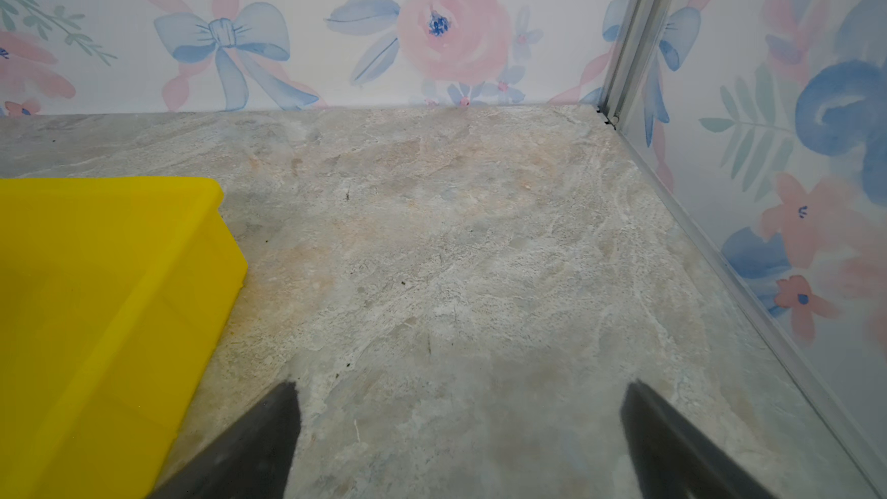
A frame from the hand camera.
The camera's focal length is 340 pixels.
Give a pixel on the bin, and its distance along the optical axis in cm. Answer "none" if you can't see it. (106, 185), 21.9cm
